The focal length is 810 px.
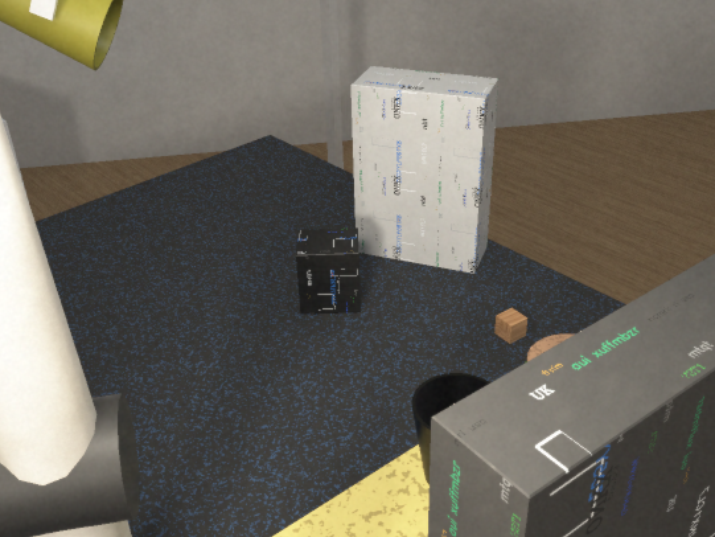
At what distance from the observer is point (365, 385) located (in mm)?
819

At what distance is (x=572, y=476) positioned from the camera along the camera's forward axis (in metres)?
0.32

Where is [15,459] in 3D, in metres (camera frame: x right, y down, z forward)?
(-0.180, 0.100, 0.424)

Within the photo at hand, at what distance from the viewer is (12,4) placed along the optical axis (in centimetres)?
64.9

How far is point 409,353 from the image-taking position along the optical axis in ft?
2.82

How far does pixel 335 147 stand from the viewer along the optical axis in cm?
258.4

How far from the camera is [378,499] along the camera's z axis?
0.70 m

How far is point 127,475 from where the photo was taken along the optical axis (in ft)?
1.52

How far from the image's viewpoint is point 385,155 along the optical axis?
93.8 cm

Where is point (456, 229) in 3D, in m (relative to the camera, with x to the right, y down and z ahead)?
(0.116, -0.046, 0.957)

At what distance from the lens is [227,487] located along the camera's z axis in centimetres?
71.2

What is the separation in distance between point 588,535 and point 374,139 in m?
0.64

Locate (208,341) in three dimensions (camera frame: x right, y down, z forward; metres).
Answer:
(-0.164, 0.080, 0.884)
